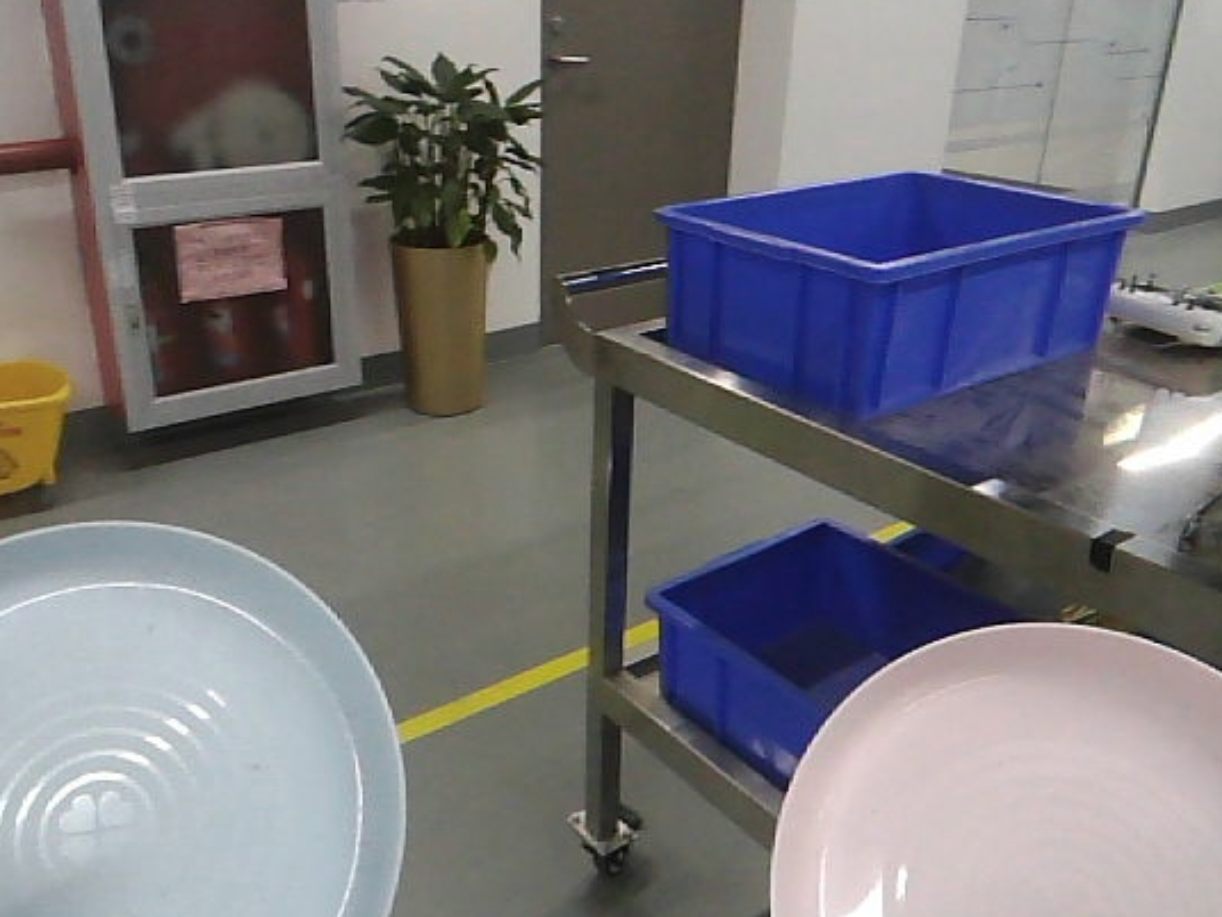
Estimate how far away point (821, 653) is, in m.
1.63
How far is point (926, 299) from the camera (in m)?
1.18
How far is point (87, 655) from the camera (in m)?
0.36
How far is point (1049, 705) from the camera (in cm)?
38.7
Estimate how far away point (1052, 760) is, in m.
0.38
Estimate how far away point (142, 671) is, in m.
0.36
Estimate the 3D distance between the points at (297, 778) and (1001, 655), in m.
0.24
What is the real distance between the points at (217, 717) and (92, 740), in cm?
3.8
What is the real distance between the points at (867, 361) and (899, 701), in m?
0.83
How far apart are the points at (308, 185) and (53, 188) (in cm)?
69.0
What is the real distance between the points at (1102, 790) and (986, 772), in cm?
3.7
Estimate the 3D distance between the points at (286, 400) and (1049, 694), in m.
3.09
